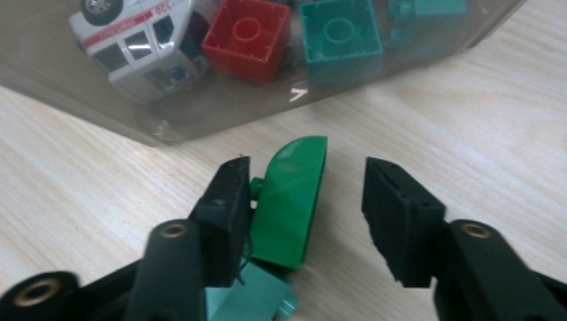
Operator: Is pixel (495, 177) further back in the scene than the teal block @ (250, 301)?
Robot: yes
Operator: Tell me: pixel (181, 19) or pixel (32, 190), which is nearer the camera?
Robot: pixel (181, 19)
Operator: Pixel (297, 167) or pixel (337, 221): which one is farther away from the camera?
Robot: pixel (337, 221)
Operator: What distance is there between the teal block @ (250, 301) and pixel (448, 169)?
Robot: approx. 101 millimetres
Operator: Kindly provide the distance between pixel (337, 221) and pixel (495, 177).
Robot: approx. 72 millimetres
